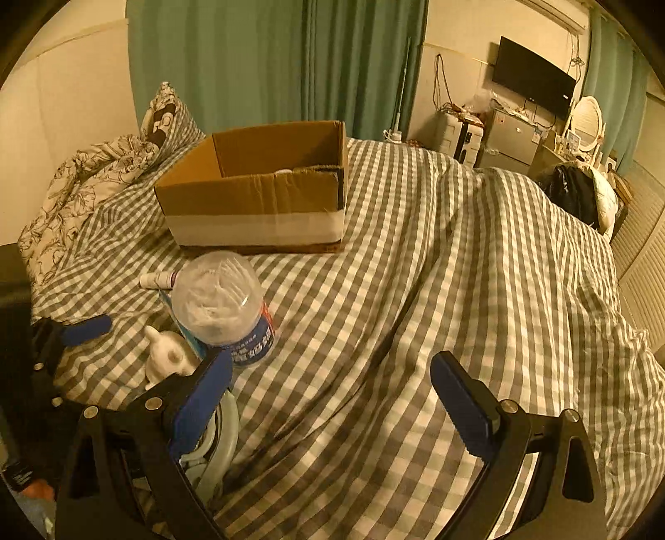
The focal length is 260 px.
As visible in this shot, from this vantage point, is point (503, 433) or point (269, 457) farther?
point (269, 457)

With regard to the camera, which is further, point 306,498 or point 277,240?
point 277,240

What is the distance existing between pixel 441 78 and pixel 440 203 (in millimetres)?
1840

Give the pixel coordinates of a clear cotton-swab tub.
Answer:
[222,305]

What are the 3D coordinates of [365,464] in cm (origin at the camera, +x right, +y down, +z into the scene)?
(2.0, 11.5, 12.9)

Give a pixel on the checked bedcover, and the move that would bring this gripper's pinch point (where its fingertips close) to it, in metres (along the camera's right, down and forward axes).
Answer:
(415, 291), offset (0.087, -0.023, 0.134)

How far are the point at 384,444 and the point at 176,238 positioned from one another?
31.7 centimetres

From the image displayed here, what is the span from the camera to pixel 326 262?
285 millimetres

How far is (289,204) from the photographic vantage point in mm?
248

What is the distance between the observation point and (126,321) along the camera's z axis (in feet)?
0.65

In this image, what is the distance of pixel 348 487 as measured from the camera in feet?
0.39

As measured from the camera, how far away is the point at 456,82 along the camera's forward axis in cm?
135.1

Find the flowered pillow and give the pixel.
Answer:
(96, 175)

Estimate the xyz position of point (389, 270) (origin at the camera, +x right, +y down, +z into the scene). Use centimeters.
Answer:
(6.5, -1.0, 29.1)

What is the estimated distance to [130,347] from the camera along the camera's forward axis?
181 mm

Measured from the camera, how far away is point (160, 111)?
404 mm

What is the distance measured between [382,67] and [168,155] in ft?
6.14

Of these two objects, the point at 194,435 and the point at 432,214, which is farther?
the point at 432,214

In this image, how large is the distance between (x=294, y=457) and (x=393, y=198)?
0.37 metres

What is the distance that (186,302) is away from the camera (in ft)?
0.48
